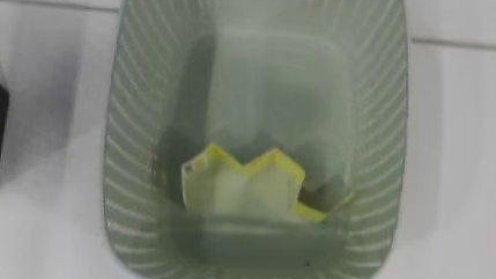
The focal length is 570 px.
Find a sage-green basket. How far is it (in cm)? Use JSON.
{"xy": [248, 61], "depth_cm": 39.3}
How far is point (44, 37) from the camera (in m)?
0.386
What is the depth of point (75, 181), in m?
0.370
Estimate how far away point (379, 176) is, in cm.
33.0
